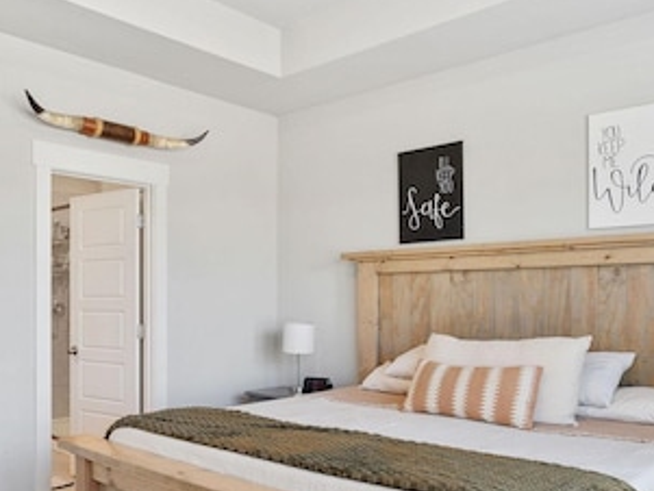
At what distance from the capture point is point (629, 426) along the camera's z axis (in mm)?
2764

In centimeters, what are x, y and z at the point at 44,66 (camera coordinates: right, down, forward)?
(-152, -95, 362)

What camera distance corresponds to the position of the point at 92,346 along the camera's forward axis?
175 inches

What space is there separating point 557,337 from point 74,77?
2900mm

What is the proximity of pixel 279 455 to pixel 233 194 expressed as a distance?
2.78 metres

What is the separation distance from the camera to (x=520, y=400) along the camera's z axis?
108 inches

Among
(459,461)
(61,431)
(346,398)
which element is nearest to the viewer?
(459,461)

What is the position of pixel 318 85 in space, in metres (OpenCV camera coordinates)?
(-0.07, -0.98, 4.33)

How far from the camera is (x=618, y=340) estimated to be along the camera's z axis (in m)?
3.34

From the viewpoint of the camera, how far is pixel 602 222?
3459mm

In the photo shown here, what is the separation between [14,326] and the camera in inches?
134

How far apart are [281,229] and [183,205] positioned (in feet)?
2.80

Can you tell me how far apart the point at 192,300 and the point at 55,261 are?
2359 mm

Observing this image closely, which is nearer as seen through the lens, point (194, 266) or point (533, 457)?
point (533, 457)

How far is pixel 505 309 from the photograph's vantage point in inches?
146

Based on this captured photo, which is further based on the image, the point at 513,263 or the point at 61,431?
the point at 61,431

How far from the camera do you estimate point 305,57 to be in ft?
13.3

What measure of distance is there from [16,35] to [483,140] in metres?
2.56

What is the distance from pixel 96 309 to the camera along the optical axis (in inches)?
174

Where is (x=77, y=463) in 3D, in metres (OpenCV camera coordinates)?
(-1.02, 0.89, 2.60)

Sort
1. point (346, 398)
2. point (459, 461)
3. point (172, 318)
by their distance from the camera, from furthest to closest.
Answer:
1. point (172, 318)
2. point (346, 398)
3. point (459, 461)

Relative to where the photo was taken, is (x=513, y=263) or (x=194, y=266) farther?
(x=194, y=266)

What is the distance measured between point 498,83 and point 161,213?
2095mm
